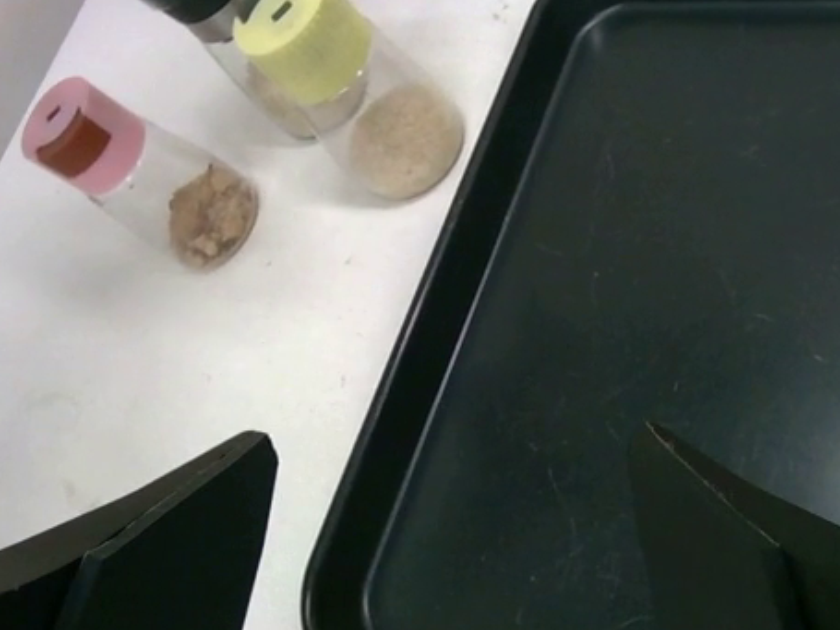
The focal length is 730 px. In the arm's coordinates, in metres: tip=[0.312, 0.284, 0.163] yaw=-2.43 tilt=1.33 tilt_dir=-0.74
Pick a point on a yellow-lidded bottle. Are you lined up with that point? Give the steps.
Yellow-lidded bottle: pixel (379, 113)
Spot straight below the gripper: (633, 546)
Gap right in the picture ≈ -0.077 m
Gap up in the picture ≈ 0.183 m
Picture right, in the arm's axes = (cos(yaw), sin(yaw)) = (cos(-2.43), sin(-2.43)) = (-0.757, -0.653)
Picture up, in the arm's axes = (-sin(yaw), cos(yaw)) = (0.653, -0.757)
Move = gap right * picture right + gap up * picture up = -0.077 * (-0.757, -0.653) + 0.183 * (0.653, -0.757) = (0.178, -0.088) m
Target = tip + move = (0.312, 0.284) + (0.178, -0.088) = (0.490, 0.196) m
Distance to move = sqrt(0.178^2 + (-0.088)^2) = 0.199 m
Lined up (within 0.02 m)? 0.199 >= 0.02, so no
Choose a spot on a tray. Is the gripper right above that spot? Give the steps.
Tray: pixel (756, 222)
Spot straight below the gripper: (633, 546)
Gap right in the picture ≈ 0.062 m
Gap up in the picture ≈ 0.118 m
Picture right, in the arm's axes = (cos(yaw), sin(yaw)) = (cos(-2.43), sin(-2.43)) = (-0.757, -0.653)
Picture up, in the arm's axes = (-sin(yaw), cos(yaw)) = (0.653, -0.757)
Move = gap right * picture right + gap up * picture up = 0.062 * (-0.757, -0.653) + 0.118 * (0.653, -0.757) = (0.030, -0.130) m
Target = tip + move = (0.312, 0.284) + (0.030, -0.130) = (0.342, 0.154) m
Distance to move = sqrt(0.030^2 + (-0.130)^2) = 0.133 m
Lined up (within 0.02 m)? 0.133 >= 0.02, so no
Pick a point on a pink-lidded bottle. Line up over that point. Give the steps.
Pink-lidded bottle: pixel (165, 187)
Spot straight below the gripper: (633, 546)
Gap right in the picture ≈ -0.207 m
Gap up in the picture ≈ 0.187 m
Picture right, in the arm's axes = (cos(yaw), sin(yaw)) = (cos(-2.43), sin(-2.43)) = (-0.757, -0.653)
Picture up, in the arm's axes = (-sin(yaw), cos(yaw)) = (0.653, -0.757)
Move = gap right * picture right + gap up * picture up = -0.207 * (-0.757, -0.653) + 0.187 * (0.653, -0.757) = (0.279, -0.006) m
Target = tip + move = (0.312, 0.284) + (0.279, -0.006) = (0.591, 0.278) m
Distance to move = sqrt(0.279^2 + (-0.006)^2) = 0.279 m
Lined up to begin with (within 0.02 m)? 0.279 >= 0.02, so no
